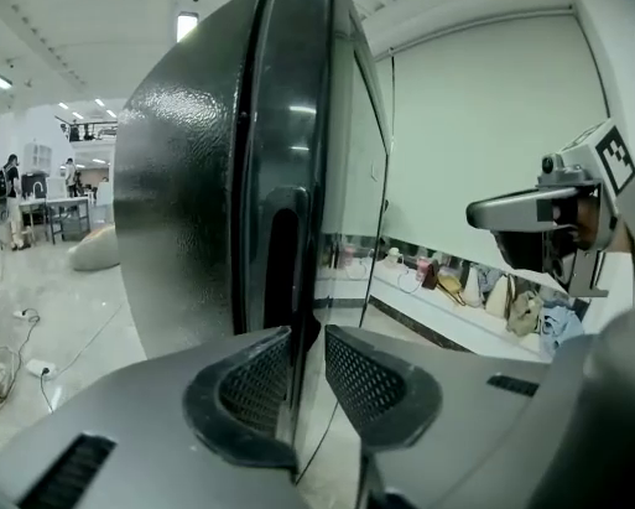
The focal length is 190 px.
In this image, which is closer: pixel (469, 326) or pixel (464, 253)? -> pixel (469, 326)
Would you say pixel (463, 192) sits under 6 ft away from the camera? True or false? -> true
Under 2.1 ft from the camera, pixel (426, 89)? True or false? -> false
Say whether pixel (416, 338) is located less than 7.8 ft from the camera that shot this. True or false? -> true
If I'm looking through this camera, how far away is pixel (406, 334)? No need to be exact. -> roughly 5 ft
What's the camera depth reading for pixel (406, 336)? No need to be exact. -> roughly 5 ft
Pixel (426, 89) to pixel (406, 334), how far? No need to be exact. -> roughly 7 ft
